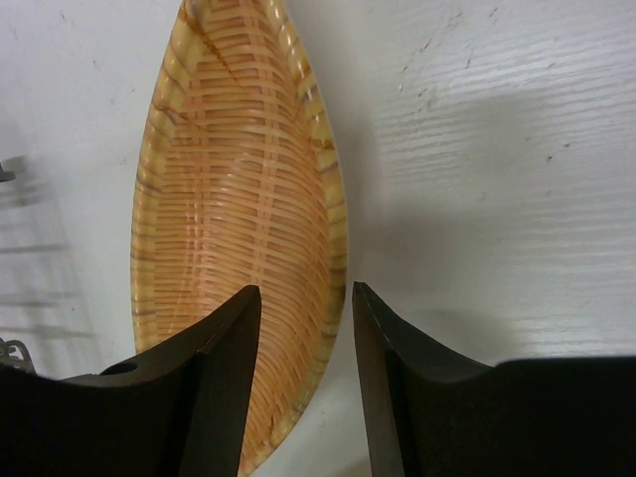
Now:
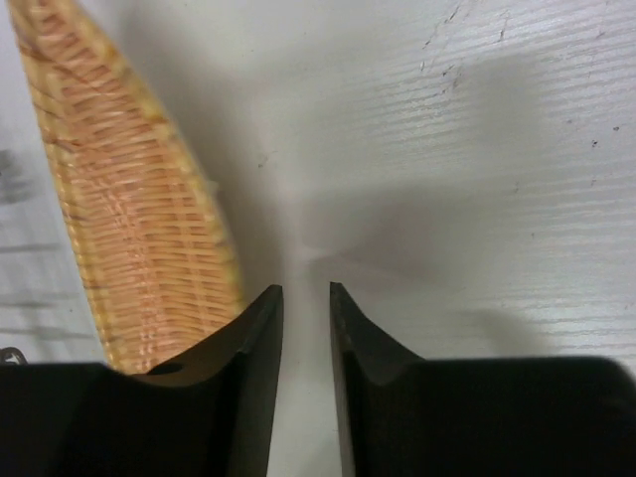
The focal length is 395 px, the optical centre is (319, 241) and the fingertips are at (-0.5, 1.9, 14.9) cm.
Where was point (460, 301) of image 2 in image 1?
[440, 301]
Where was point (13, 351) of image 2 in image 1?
[17, 344]
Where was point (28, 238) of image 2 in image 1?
[36, 239]
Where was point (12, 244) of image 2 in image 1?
[20, 245]
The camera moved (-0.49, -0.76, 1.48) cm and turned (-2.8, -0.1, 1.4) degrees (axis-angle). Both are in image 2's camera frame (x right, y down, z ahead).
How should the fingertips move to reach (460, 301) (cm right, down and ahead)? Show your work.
Match in image 1: (440, 301)
Lens distortion: small
With the camera's turn undone = (440, 301) rotated by (2.8, 0.1, -1.4) degrees = (441, 278)
Parallax in y = 278 - 301 = -23 px
Pixels from centre = 278 - 241 = 37 px
Depth = (focal length * move down - pixels from centre * move ahead) / parallax = (395 * (-0.76) - 37 * 1.48) / (-23) = (-300.2 - 54.76) / (-23) = -354.96 / (-23) = 15.4 cm
Right of the camera = (x - centre x) * depth / focal length = (460 - 319) * 15.4 / 395 = 5.5 cm
Down from the camera = (y - centre y) * depth / focal length = (301 - 241) * 15.4 / 395 = 2.3 cm
From the fingertips = (right, down, depth) - fingertips = (5.5, 2.3, 15.4) - (-0.5, 1.9, 14.9) = (6.0, 0.4, 0.5) cm
Between the fingers? no
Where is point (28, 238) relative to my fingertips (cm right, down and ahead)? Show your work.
Match in image 1: (36, 239)
Lens distortion: small
With the camera's turn undone = (36, 239) rotated by (2.8, 0.1, -1.4) degrees = (37, 227)
Parallax in y = 227 - 238 = -11 px
Pixels from centre = 227 - 241 = -14 px
Depth = (focal length * move down - pixels from centre * move ahead) / parallax = (395 * (-0.76) - (-14) * 1.48) / (-11) = (-300.2 - (-20.72)) / (-11) = -279.48 / (-11) = 25.4 cm
Right of the camera: about -19.1 cm
Down from the camera: about -0.1 cm
From the fingertips = (right, down, depth) - fingertips = (-19.1, -0.1, 25.4) - (-0.5, 1.9, 14.9) = (-18.6, -2.0, 10.5) cm
Between the fingers? no
